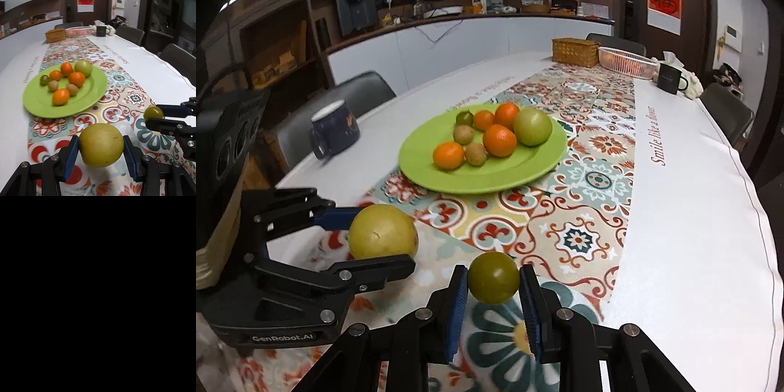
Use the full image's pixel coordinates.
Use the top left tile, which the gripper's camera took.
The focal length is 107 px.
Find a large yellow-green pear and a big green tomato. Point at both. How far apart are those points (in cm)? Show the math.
Large yellow-green pear: pixel (101, 147), depth ≈ 9.4 cm
Big green tomato: pixel (84, 68), depth ≈ 25.4 cm
Gap in the image plane ≈ 14.6 cm
Depth gap = 25.4 - 9.4 = 16.0 cm
Distance = √(gap in the image plane² + depth gap²) = √(14.6² + 16.0²) = 21.7 cm
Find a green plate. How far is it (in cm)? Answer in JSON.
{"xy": [84, 103], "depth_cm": 20.3}
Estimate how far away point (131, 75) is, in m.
0.312
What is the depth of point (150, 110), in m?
0.137
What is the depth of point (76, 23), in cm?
96.9
